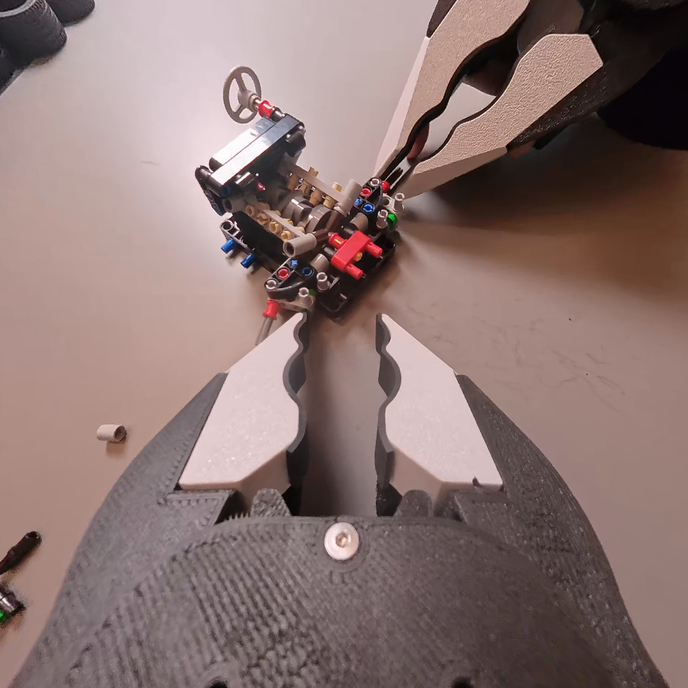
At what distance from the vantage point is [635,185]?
0.192m

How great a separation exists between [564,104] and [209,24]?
273 millimetres

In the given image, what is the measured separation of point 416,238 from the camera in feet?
0.580

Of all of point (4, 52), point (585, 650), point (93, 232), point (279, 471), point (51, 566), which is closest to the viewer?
point (585, 650)

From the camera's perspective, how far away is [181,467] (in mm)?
66

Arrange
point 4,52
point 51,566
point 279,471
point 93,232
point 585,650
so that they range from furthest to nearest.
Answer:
point 4,52, point 93,232, point 51,566, point 279,471, point 585,650

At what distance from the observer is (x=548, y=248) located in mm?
176

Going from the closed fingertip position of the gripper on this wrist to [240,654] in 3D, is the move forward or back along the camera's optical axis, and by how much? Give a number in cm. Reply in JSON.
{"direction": "back", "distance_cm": 11.4}

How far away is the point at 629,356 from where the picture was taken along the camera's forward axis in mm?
157

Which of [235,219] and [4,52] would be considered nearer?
[235,219]

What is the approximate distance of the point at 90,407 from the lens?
0.468 feet

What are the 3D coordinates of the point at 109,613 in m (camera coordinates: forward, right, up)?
(0.043, -0.035, -0.040)

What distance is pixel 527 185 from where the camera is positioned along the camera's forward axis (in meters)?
0.190

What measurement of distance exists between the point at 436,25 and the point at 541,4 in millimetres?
45

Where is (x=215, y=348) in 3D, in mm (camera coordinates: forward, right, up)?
(153, -68, -3)

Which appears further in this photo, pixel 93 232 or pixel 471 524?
pixel 93 232

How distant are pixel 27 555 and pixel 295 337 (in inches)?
5.88

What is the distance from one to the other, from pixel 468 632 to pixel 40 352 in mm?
209

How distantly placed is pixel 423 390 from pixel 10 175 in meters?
0.280

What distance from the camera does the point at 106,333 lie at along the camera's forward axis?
15.4cm

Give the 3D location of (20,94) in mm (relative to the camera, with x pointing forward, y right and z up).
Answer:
(202, -227, 175)

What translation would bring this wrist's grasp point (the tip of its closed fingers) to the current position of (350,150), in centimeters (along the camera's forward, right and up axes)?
(4.3, 0.4, 11.7)

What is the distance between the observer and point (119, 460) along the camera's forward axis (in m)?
0.136

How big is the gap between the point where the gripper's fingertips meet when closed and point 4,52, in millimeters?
304

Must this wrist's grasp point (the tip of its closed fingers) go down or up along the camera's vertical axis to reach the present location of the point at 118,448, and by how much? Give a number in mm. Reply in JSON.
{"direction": "down", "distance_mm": 64}

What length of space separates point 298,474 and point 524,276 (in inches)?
6.65

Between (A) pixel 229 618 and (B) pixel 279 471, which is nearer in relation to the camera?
(A) pixel 229 618
